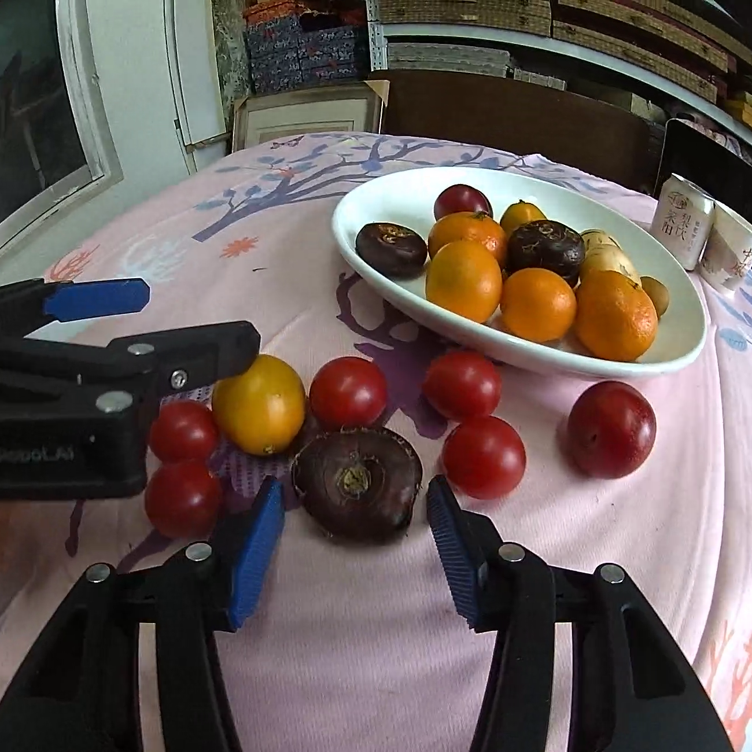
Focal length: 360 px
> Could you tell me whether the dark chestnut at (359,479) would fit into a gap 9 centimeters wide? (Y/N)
Y
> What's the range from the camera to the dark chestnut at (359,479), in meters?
about 0.110 meters
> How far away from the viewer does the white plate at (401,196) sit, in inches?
about 9.9 inches
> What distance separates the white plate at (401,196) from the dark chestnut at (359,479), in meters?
about 0.233 meters
